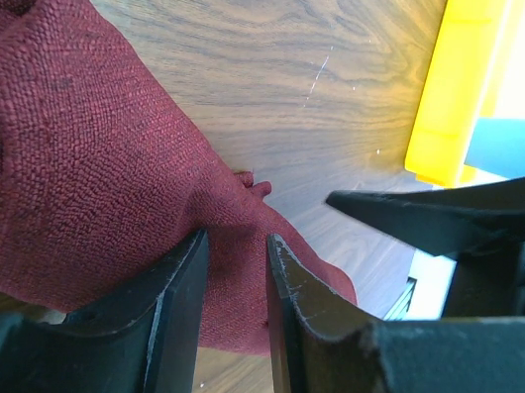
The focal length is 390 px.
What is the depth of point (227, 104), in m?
0.17
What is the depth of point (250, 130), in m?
0.19
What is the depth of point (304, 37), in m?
0.21
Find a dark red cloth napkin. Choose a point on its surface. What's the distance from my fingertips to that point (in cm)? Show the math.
Where the fingertips would meet: at (234, 241), depth ~ 14.8 cm
Dark red cloth napkin: at (54, 124), depth ~ 8.9 cm
Forward = object depth - fingertip depth = 8.9 - 14.8 = -5.9 cm
Right of the fingertips ~ -3.8 cm
Down from the fingertips ~ -3.7 cm
Total distance = sqrt(forward**2 + right**2 + down**2) = sqrt((-5.9)**2 + (-3.8)**2 + (-3.7)**2) = 7.9 cm
